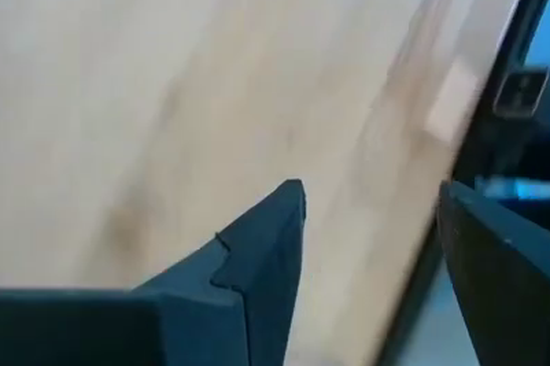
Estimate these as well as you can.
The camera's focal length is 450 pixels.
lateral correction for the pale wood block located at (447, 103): Right
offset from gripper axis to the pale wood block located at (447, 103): Right by 98 mm and down by 57 mm
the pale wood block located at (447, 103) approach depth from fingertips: 283 mm
